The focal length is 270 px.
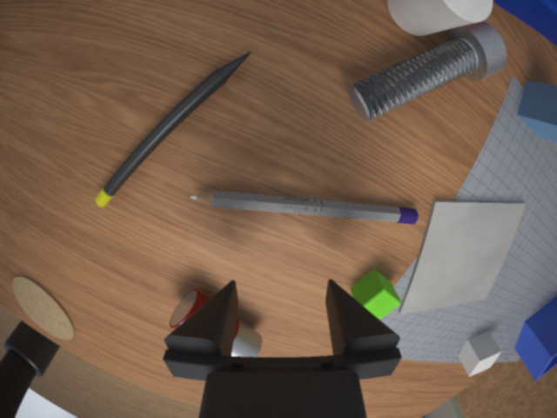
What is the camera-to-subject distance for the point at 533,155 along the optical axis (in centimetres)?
13.5

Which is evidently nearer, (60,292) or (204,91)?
(204,91)

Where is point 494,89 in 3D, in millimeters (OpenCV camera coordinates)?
(137, -76, 118)

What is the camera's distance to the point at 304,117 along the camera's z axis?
13.1 centimetres

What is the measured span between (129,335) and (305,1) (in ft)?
0.956

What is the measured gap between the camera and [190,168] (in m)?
0.142

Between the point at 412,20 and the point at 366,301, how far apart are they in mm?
161

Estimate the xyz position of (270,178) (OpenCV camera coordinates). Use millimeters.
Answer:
(-4, -16, 145)

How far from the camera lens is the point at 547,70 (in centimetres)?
10.6

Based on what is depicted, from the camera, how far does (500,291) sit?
0.193 meters

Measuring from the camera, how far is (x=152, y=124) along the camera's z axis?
130mm

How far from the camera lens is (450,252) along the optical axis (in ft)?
0.539

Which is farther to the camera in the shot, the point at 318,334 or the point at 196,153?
the point at 318,334

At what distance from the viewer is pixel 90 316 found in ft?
0.654

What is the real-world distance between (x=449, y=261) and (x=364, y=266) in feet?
0.227

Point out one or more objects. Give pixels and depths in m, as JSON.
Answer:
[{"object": "bolt", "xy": [431, 70], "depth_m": 0.097}, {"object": "coaster", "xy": [43, 307], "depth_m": 0.196}, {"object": "cube", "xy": [479, 353], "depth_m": 0.201}, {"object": "pencil", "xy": [308, 206], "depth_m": 0.142}, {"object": "block", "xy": [376, 293], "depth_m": 0.155}, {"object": "tile", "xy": [460, 252], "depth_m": 0.165}]

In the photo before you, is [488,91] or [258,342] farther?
[258,342]

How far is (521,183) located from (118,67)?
0.283 metres
